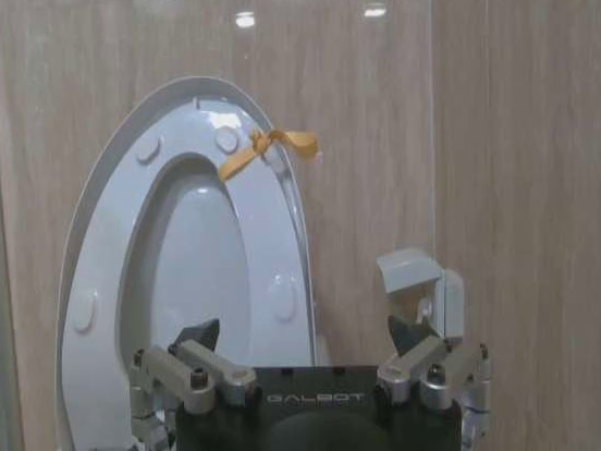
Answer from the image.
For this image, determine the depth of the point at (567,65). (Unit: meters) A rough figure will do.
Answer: 0.41
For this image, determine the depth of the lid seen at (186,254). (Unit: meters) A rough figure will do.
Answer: 0.59
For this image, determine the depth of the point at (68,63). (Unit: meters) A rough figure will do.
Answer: 0.84
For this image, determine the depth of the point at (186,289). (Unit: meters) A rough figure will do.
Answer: 0.58
